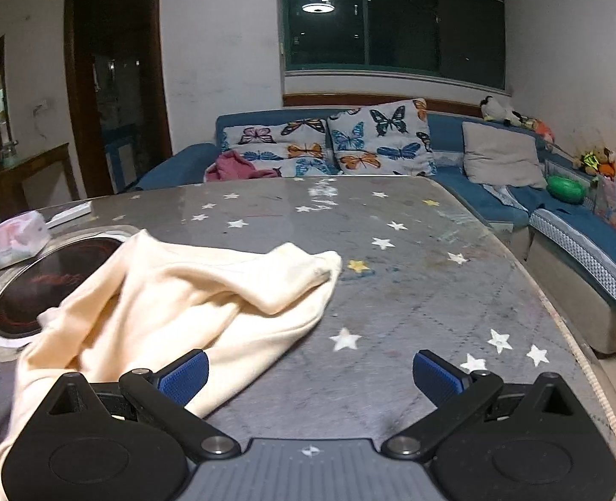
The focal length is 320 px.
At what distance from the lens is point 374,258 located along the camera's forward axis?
1.093 feet

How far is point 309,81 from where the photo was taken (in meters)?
2.209

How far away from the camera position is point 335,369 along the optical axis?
8.16 inches

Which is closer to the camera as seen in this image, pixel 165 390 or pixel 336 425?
pixel 165 390

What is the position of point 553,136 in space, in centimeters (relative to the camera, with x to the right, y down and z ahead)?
(189.2, -94.0, 179.0)

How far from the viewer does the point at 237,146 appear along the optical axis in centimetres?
174.2

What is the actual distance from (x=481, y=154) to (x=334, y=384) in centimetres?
203.9

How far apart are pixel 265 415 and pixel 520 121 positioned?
2.503 m

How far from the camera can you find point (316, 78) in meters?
2.204

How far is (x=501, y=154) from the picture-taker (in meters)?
1.724

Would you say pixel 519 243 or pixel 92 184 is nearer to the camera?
pixel 519 243

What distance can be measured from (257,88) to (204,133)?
462mm

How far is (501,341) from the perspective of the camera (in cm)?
21.4

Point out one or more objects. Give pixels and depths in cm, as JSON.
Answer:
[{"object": "blue sofa", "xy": [472, 185], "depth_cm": 162.1}, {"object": "garment", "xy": [183, 305], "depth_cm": 24.7}]

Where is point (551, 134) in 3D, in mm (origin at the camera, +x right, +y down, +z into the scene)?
(1853, -941, 1775)

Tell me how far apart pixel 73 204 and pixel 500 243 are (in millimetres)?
882

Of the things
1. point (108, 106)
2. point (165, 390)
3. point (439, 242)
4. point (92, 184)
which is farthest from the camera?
point (108, 106)

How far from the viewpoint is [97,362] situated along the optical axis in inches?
7.27
